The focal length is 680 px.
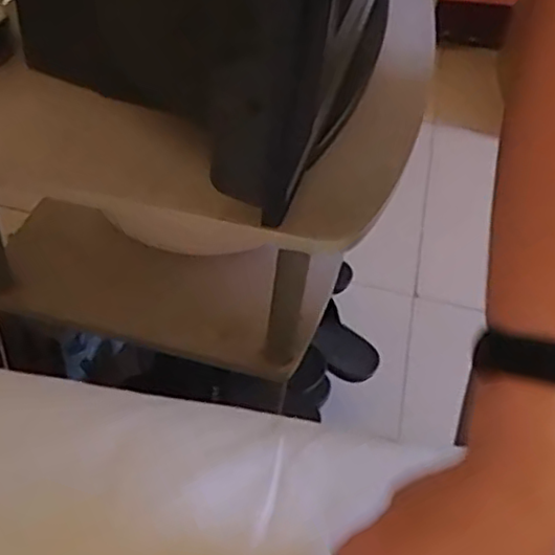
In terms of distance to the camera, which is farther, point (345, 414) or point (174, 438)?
point (345, 414)

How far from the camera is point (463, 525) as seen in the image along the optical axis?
1.080ft

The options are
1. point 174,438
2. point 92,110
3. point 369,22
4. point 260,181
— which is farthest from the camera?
point 369,22

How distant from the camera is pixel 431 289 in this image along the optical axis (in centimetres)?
125.6

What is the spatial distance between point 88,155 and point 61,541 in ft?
1.038

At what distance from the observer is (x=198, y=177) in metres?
0.550

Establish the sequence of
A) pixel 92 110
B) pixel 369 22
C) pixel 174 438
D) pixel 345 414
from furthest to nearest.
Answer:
1. pixel 345 414
2. pixel 369 22
3. pixel 92 110
4. pixel 174 438

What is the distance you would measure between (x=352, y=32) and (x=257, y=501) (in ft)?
1.471

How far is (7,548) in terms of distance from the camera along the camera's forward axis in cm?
42.0

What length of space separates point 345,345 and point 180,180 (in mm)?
536

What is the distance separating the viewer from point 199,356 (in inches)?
29.15

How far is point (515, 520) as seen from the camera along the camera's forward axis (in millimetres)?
322

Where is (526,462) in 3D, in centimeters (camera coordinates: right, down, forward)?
(11.3, 8.5, 32.6)

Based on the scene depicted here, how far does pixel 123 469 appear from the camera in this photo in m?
0.471

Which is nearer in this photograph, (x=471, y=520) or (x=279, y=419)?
(x=471, y=520)

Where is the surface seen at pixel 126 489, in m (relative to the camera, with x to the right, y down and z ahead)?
(-0.103, 0.144, 0.458)

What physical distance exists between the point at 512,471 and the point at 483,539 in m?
0.034

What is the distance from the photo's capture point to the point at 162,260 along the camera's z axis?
819 mm

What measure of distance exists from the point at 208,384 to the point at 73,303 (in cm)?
22.5

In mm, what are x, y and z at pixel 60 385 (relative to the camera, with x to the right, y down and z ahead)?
(-175, 87, 539)

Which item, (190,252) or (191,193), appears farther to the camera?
(190,252)

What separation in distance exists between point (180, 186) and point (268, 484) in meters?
0.238

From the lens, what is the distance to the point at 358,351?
3.365ft
